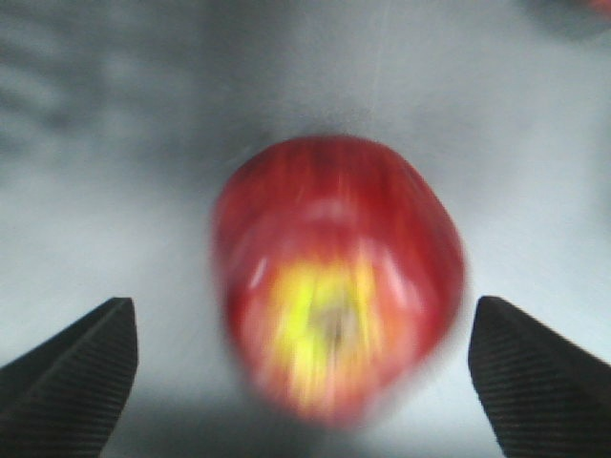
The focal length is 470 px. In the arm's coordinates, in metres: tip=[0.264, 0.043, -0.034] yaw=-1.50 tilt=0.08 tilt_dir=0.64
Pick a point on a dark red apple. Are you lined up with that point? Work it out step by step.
Dark red apple: at (340, 264)
Going straight down, the gripper lands at: (306, 330)
Gap right in the picture: about 0.008 m
Gap up in the picture: about 0.017 m
Picture right, in the arm's axes = (cos(yaw), sin(yaw)) = (cos(-1.50), sin(-1.50)) = (0.071, -0.997)
Picture up, in the arm's axes = (-sin(yaw), cos(yaw)) = (0.997, 0.071)
Move = gap right * picture right + gap up * picture up = 0.008 * (0.071, -0.997) + 0.017 * (0.997, 0.071) = (0.018, -0.007) m
Target = tip + move = (0.264, 0.043) + (0.018, -0.007) = (0.282, 0.036) m
Length of the move = sqrt(0.018^2 + (-0.007)^2) = 0.019 m
Lined up (within 0.02 m)? 0.019 < 0.02, so yes
